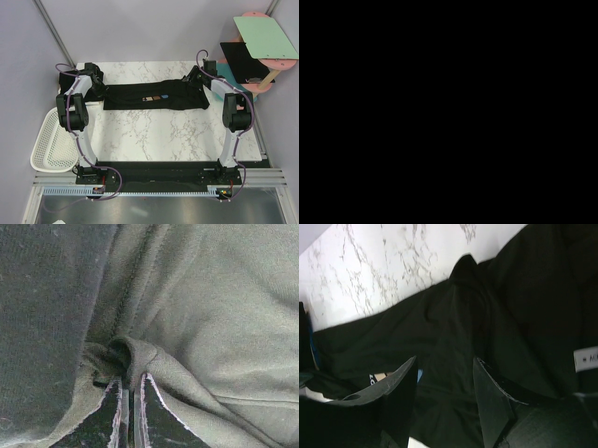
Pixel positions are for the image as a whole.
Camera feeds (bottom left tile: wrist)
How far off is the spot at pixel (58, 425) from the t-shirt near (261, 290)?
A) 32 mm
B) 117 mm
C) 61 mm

B) 117 mm

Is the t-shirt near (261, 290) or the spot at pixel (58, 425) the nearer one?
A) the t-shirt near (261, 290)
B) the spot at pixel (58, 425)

B) the spot at pixel (58, 425)

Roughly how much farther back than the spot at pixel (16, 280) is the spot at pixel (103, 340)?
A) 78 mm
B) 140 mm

A) 78 mm

